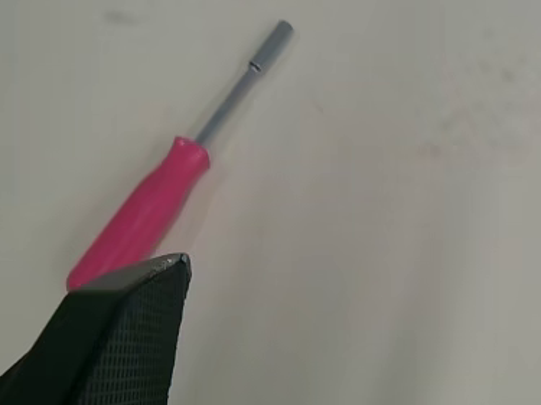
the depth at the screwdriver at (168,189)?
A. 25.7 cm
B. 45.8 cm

A. 25.7 cm

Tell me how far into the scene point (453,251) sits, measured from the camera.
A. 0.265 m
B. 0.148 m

A. 0.265 m

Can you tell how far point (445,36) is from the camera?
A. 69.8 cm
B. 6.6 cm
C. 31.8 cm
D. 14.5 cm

C. 31.8 cm

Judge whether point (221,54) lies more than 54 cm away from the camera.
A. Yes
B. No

B. No

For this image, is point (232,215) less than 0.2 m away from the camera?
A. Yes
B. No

B. No

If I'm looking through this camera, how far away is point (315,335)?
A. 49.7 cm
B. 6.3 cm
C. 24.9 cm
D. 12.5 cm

C. 24.9 cm

